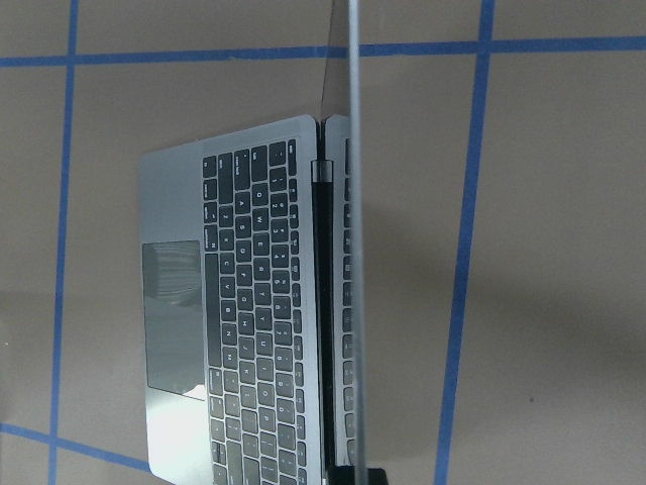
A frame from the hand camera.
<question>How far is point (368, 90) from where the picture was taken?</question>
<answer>About 38.8 centimeters from the camera.</answer>
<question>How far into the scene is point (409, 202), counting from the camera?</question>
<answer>Maybe 38.0 centimeters.</answer>
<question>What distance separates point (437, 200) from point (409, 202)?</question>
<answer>Somewhere around 2.2 centimeters.</answer>
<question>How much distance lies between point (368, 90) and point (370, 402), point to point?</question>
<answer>Just about 26.0 centimeters.</answer>
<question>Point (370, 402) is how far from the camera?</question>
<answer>It's about 39.4 centimeters away.</answer>
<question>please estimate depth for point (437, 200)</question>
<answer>Roughly 37.4 centimeters.</answer>
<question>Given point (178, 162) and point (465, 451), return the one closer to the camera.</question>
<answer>Point (465, 451) sits closer.</answer>
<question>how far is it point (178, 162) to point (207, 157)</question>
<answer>I'd say 3.5 centimeters.</answer>
